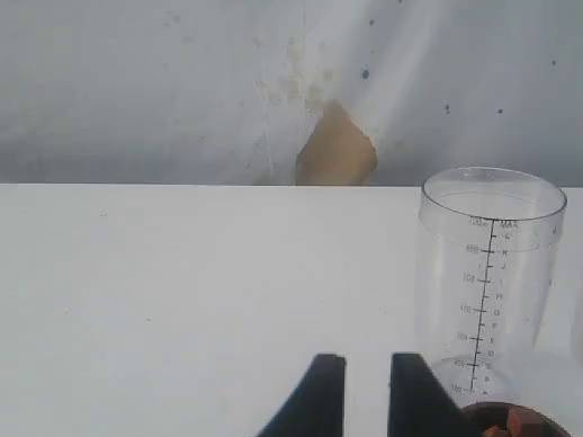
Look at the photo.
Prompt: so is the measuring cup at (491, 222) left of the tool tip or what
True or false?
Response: false

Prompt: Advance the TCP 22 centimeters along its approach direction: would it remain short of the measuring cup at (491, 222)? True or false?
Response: false

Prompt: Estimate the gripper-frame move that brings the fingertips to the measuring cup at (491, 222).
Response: right 6.9 centimeters; down 2.5 centimeters; forward 17.9 centimeters

